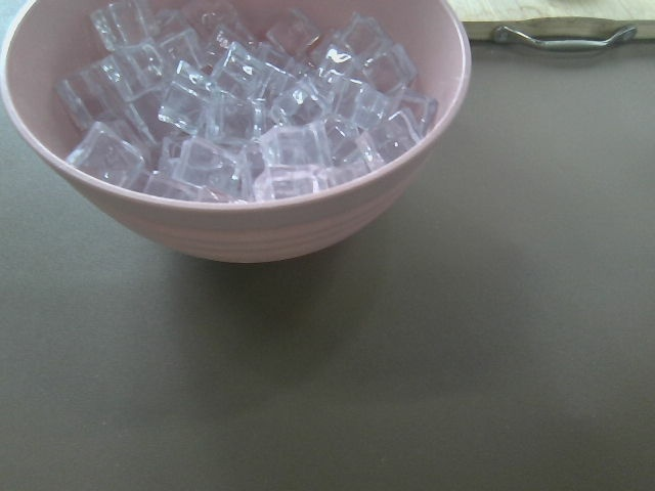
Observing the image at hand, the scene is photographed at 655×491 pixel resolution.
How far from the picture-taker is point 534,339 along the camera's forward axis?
24.0 centimetres

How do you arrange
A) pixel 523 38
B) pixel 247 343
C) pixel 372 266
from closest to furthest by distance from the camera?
1. pixel 247 343
2. pixel 372 266
3. pixel 523 38

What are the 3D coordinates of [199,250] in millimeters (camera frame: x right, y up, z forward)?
(-50, -1, 184)

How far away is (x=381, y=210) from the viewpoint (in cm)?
20.2

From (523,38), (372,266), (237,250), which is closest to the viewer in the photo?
(237,250)

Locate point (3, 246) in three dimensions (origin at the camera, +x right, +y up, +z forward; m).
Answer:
(-0.163, 0.001, 0.238)

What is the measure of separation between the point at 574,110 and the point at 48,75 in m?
0.33

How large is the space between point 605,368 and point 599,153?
0.15 meters

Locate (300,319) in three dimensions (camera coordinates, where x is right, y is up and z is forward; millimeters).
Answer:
(-14, -35, 233)

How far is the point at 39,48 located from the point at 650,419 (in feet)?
1.06

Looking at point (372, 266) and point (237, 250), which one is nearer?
point (237, 250)

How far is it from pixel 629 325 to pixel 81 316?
0.28m

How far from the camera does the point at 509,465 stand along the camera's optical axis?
0.670 feet

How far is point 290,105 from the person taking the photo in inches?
9.54

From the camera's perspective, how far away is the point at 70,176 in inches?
6.17

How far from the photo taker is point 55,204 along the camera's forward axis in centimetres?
25.4

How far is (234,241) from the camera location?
0.562ft

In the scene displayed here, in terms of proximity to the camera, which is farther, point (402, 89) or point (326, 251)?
point (326, 251)

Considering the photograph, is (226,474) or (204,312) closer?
(226,474)

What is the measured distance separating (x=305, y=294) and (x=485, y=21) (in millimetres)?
263

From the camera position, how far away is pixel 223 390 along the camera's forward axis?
211 mm

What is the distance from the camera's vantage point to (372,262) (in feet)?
0.84

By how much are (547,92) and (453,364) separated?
8.94 inches
